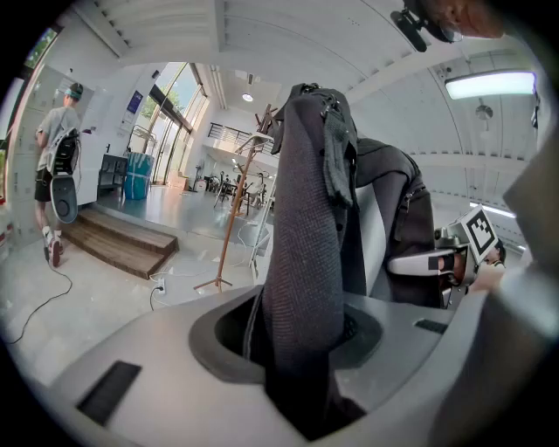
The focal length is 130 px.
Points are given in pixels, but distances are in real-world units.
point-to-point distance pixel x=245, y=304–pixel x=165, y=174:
6.21 metres
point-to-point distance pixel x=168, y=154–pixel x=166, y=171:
0.65 metres
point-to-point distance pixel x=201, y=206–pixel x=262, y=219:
2.32 metres
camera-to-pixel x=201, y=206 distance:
3.07 metres
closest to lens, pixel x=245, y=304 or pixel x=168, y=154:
pixel x=245, y=304
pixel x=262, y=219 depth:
1.69 metres
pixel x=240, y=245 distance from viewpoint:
1.75 metres
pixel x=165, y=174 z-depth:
3.93 metres
